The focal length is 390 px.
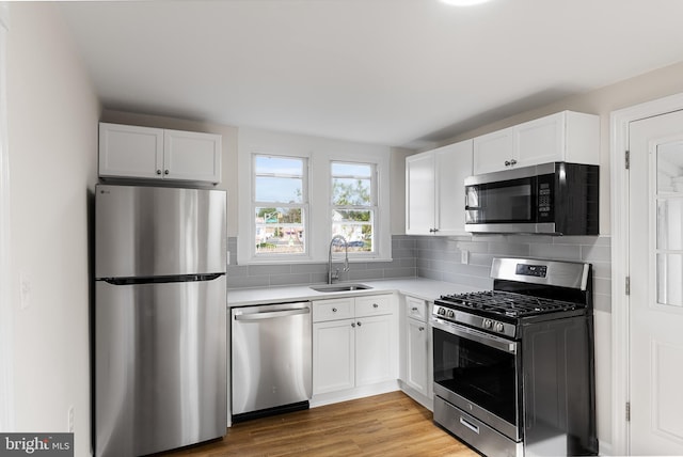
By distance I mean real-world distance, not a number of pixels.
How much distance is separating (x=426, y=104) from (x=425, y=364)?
6.64ft

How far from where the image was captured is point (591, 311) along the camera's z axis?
8.34ft

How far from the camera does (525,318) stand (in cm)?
230

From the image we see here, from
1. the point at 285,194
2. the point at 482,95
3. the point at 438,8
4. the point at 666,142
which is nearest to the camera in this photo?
the point at 438,8

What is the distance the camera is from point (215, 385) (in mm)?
2686

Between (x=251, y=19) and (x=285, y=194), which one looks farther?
(x=285, y=194)

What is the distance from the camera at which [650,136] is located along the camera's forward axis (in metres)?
2.26

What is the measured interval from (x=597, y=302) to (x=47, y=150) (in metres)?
3.08

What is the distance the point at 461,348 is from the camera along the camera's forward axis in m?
2.71

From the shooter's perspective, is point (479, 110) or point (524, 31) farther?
point (479, 110)

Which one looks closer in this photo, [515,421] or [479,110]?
[515,421]

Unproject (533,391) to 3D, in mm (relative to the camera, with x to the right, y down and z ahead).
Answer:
(1124, 955, 2297)

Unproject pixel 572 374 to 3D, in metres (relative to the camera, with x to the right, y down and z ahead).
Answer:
(1.44, 0.91, 2.44)

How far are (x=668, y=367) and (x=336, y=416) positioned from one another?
2.19 meters

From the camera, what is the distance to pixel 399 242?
14.4 feet

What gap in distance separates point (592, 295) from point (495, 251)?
867 millimetres

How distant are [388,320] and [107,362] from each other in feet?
7.07

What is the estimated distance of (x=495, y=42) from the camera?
6.31ft

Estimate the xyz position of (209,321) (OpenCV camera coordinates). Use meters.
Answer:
(-0.89, 0.63, 2.66)

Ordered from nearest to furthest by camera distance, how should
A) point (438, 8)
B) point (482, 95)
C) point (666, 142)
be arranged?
point (438, 8) → point (666, 142) → point (482, 95)

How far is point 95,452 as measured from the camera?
2.38 meters

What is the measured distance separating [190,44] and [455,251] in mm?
2895

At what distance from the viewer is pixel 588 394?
251cm
